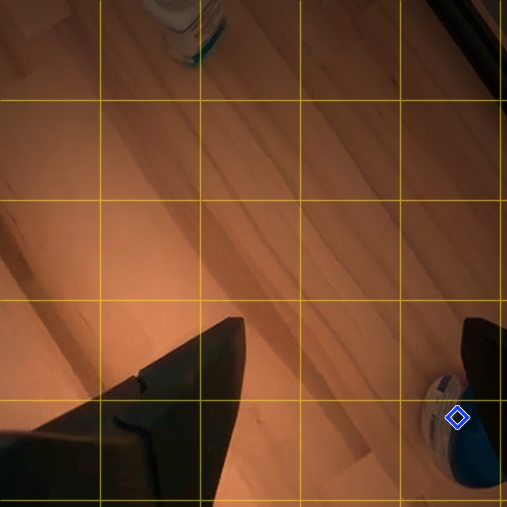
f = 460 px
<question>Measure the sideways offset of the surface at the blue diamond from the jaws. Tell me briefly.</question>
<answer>7.8 cm right, approximately.</answer>
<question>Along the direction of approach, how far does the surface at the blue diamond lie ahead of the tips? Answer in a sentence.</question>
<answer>The surface at the blue diamond is 14.1 cm ahead.</answer>
